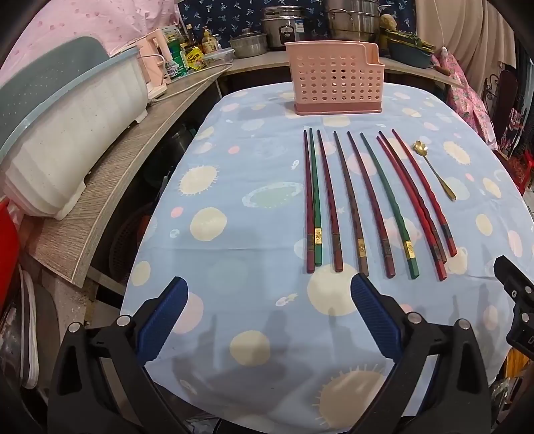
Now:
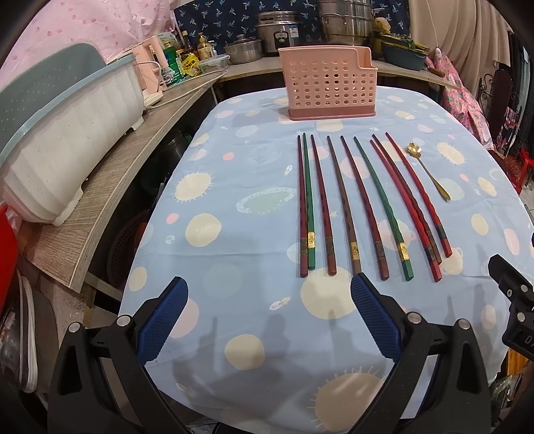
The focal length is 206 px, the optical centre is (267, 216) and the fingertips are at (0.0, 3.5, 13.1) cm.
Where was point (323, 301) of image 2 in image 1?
[326, 299]
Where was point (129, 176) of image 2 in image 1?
[133, 169]
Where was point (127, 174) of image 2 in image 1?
[131, 167]
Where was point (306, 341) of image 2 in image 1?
[308, 338]
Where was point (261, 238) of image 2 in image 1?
[267, 233]
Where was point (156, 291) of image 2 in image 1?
[158, 289]
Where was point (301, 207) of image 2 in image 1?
[308, 202]
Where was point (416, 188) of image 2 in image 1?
[422, 186]
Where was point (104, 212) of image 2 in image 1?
[107, 205]
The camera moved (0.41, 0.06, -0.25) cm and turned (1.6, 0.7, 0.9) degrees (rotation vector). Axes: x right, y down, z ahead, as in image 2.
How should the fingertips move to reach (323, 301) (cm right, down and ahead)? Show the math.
Match in image 1: (326, 299)
Lens distortion: small
Corrected for the turn = (326, 299) rotated by (-1.6, -0.7, -0.9) degrees = (325, 305)
Shift in y = 305 − 301 = 4 px, too small to triangulate
Estimated depth ≈ 16.9 cm
Right of the camera ≈ 5.0 cm
Down from the camera ≈ 7.7 cm
Offset = (right, down, depth) − fingertips = (5.0, 7.7, 16.9) − (0.0, 3.5, 13.1) = (5.0, 4.2, 3.8) cm
Is that point where the fingertips would close? no
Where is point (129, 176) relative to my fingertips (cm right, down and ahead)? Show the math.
Match in image 1: (133, 169)
Lens distortion: too large to triangulate
Estimated depth ≈ 26.1 cm
Right of the camera ≈ -21.4 cm
Down from the camera ≈ -6.2 cm
Offset = (right, down, depth) − fingertips = (-21.4, -6.2, 26.1) − (0.0, 3.5, 13.1) = (-21.4, -9.7, 13.0) cm
Is that point where the fingertips would close? no
